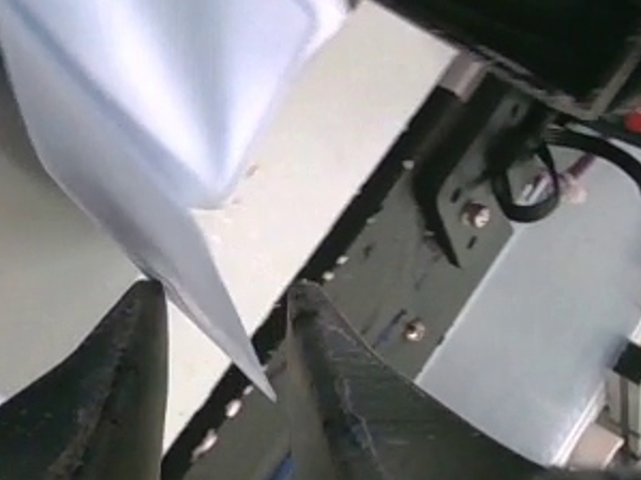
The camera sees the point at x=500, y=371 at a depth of 53.2 centimeters.
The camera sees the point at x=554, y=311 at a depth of 56.4 centimeters.
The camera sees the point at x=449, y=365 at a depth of 45.3 centimeters.
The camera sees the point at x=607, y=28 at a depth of 16.6 centimeters.
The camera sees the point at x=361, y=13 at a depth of 25.8 centimeters.
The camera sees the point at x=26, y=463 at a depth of 7.6 centimeters.
